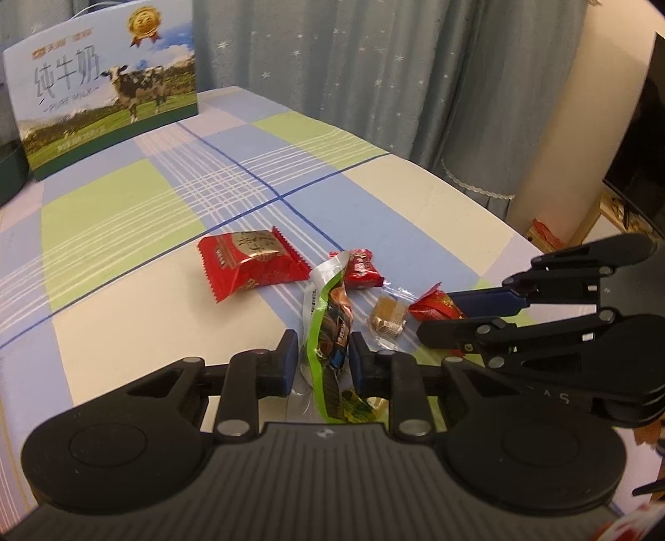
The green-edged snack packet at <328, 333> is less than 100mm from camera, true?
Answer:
No.
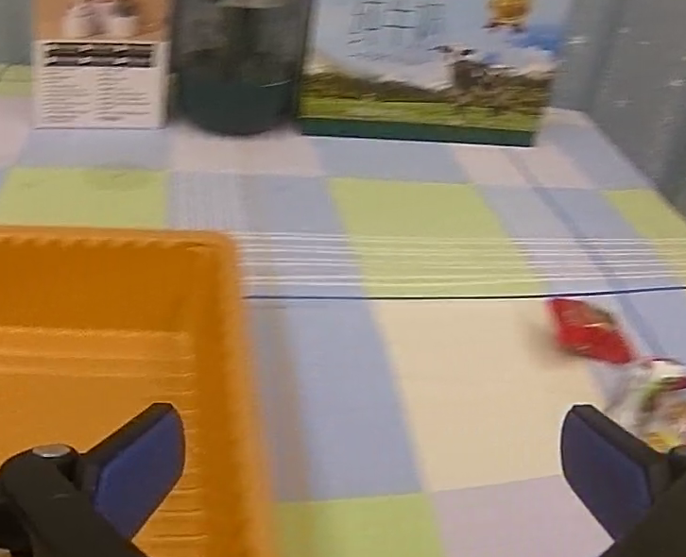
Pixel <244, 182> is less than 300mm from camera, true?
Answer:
No.
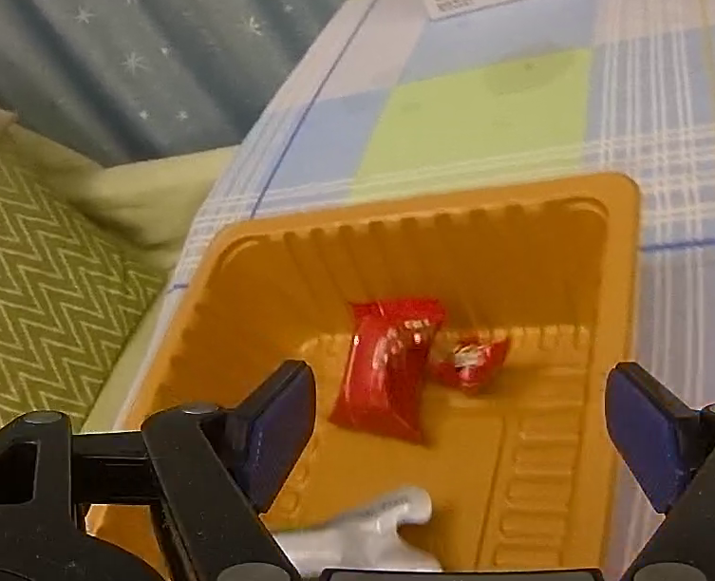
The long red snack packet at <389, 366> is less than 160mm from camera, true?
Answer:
No.
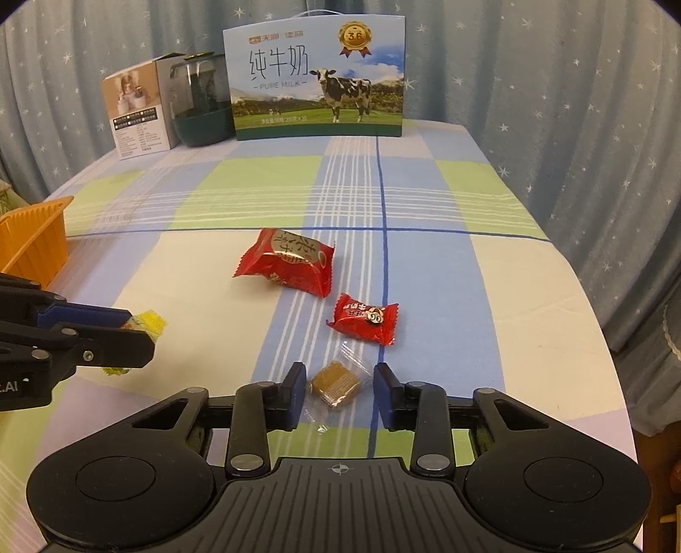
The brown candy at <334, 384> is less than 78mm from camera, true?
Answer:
No.
